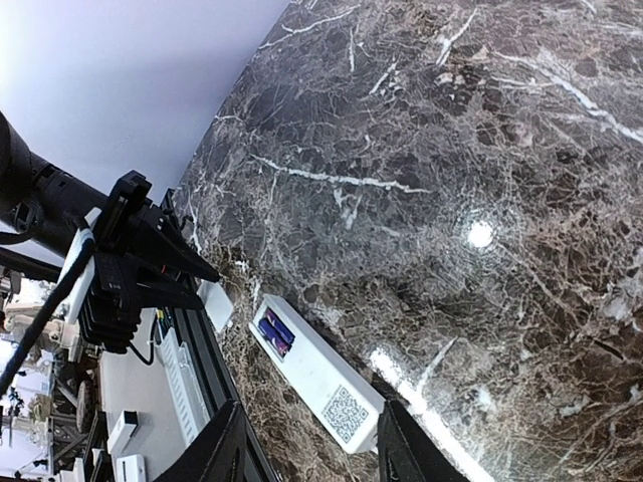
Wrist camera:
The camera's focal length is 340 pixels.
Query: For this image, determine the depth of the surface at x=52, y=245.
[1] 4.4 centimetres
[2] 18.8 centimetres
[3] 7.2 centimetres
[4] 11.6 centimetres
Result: 2
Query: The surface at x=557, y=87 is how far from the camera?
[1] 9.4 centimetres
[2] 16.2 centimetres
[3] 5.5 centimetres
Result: 2
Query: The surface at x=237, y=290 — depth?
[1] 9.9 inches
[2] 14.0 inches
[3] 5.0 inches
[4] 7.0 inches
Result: 2
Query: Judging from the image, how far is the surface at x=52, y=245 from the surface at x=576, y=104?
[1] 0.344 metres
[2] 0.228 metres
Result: 1
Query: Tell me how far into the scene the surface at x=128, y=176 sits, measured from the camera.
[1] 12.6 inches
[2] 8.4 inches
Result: 2
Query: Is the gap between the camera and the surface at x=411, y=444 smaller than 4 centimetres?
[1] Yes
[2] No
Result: 2
